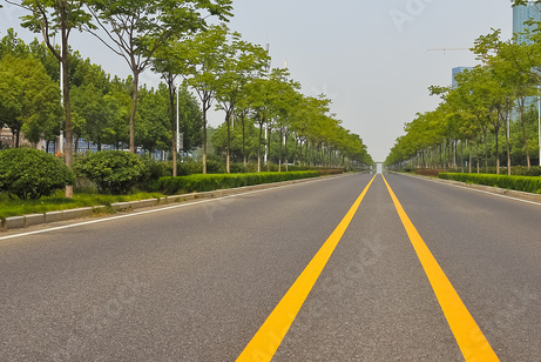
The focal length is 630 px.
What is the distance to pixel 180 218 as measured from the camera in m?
14.3

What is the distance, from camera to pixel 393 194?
27.8 m

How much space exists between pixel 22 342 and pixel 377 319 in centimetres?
234

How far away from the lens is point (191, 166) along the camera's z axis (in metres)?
34.0

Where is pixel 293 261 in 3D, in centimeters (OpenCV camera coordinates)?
(31, 95, 759)

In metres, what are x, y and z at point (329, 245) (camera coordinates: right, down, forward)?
(0.88, 0.92, 9.14)

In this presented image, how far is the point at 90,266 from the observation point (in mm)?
7475

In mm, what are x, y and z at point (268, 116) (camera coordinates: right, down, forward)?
(-13, -4861, 47927)

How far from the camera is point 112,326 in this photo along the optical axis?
15.4 ft

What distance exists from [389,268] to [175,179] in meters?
17.2

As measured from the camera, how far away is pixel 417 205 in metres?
19.5

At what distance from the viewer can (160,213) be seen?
15840mm

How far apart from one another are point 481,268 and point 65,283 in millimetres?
4313

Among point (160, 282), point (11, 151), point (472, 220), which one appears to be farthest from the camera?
point (11, 151)

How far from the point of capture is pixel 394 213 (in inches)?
625

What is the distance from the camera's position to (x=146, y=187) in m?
23.1

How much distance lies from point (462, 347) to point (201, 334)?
172 cm

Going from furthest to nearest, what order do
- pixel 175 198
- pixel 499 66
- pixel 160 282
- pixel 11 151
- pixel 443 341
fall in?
pixel 499 66, pixel 175 198, pixel 11 151, pixel 160 282, pixel 443 341

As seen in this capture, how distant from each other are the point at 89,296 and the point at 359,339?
2658 mm

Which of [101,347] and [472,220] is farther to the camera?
[472,220]

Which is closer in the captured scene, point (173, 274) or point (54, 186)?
point (173, 274)

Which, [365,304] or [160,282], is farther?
[160,282]

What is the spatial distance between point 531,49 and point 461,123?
23.2 metres
